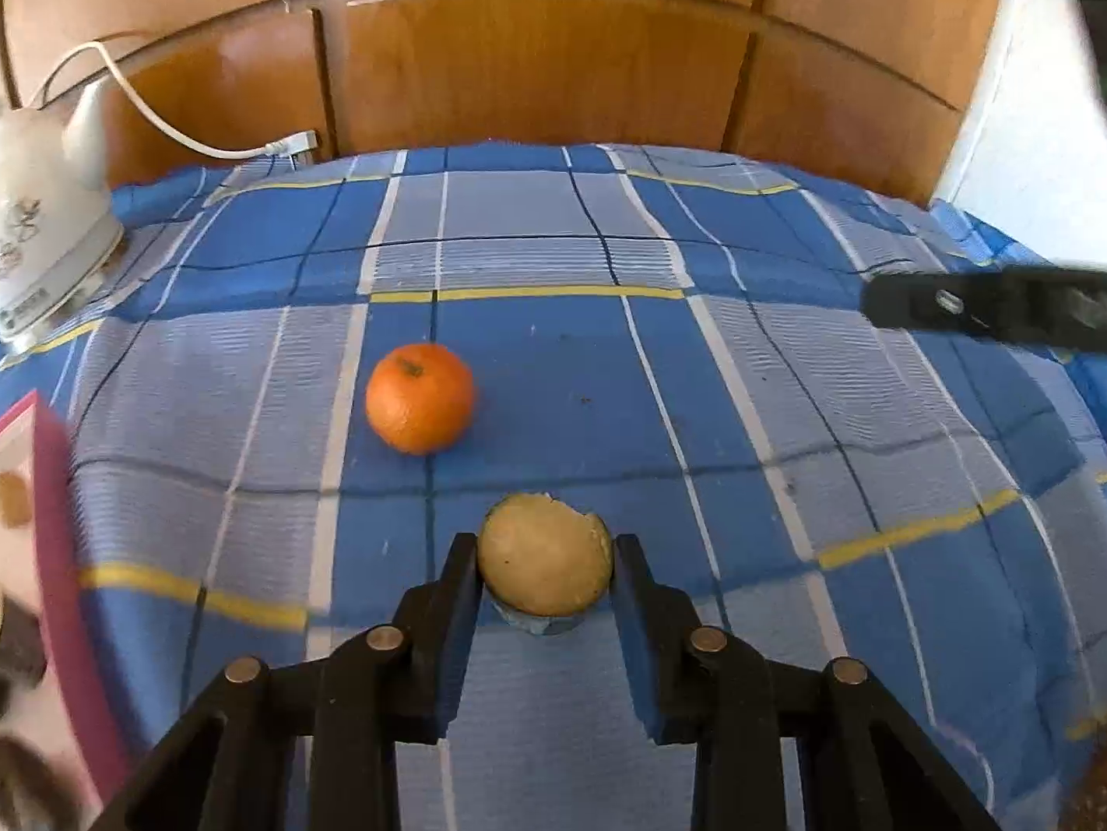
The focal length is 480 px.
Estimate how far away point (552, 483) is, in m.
0.170
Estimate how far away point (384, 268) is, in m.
0.239
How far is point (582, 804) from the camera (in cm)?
10.1
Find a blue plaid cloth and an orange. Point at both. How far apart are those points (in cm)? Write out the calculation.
Blue plaid cloth: pixel (917, 505), depth ≈ 16.7 cm
Orange: pixel (419, 393), depth ≈ 15.2 cm
Offset across the image ≈ 21.7 cm
Depth offset = 16.7 - 15.2 = 1.5 cm
Straight-line distance = √(offset across the image² + depth offset²) = √(21.7² + 1.5²) = 21.8 cm
